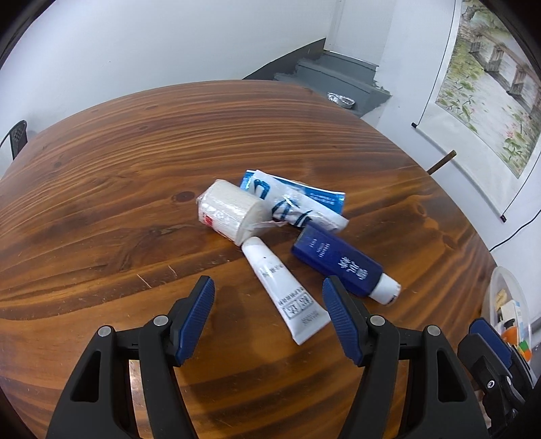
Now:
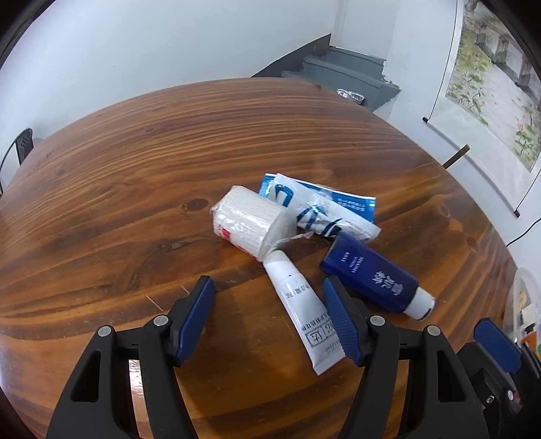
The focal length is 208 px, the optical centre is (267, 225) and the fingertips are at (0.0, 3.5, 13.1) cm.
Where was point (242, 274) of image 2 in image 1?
[222, 257]
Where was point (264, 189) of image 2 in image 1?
[245, 183]
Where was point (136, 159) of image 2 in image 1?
[129, 155]
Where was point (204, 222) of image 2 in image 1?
[190, 211]
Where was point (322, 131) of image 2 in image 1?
[306, 133]
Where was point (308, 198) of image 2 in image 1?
[283, 192]
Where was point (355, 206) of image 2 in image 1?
[325, 200]
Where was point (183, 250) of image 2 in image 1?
[171, 235]
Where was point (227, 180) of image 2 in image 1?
[213, 175]
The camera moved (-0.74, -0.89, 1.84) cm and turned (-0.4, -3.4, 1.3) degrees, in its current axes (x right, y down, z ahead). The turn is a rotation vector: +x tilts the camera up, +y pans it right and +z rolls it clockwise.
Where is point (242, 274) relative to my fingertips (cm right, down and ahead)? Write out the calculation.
In image 1: (222, 257)
Lens distortion: small
With the camera's turn undone = (222, 257) rotated by (0.4, 3.4, -1.3) degrees = (236, 256)
Disparity in y = 256 − 274 = -18 px
Pixels from centre = 256 − 225 = 31 px
Depth = (focal length × move down − pixels from centre × move ahead) ÷ disparity = (208 × (-0.89) − 31 × 1.84) ÷ (-18) = (-185.12 − 57.04) ÷ (-18) = -242.16 ÷ (-18) = 13.5 cm
Right of the camera = (x − centre x) × depth ÷ focal length = (242 − 267) × 13.5 ÷ 208 = -1.6 cm
Down from the camera = (y − centre y) × depth ÷ focal length = (274 − 225) × 13.5 ÷ 208 = 3.2 cm
From the fingertips = (right, down, depth) − fingertips = (-1.6, 3.2, 13.5) − (0.0, 3.5, 13.1) = (-1.6, -0.3, 0.4) cm
Is that point where the fingertips would close? yes
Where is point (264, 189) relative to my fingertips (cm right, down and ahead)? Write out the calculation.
In image 1: (245, 183)
Lens distortion: small
With the camera's turn undone = (245, 183) rotated by (0.4, 3.4, -1.3) degrees = (256, 182)
Disparity in x = 256 − 264 = -8 px, too small to triangulate
Depth ≈ 15.4 cm
Right of the camera = (x − centre x) × depth ÷ focal length = (264 − 267) × 15.4 ÷ 208 = -0.2 cm
Down from the camera = (y − centre y) × depth ÷ focal length = (189 − 225) × 15.4 ÷ 208 = -2.7 cm
From the fingertips = (right, down, depth) − fingertips = (-0.2, -2.7, 15.4) − (0.0, 3.5, 13.1) = (-0.2, -6.2, 2.3) cm
Is that point where the fingertips would close? no
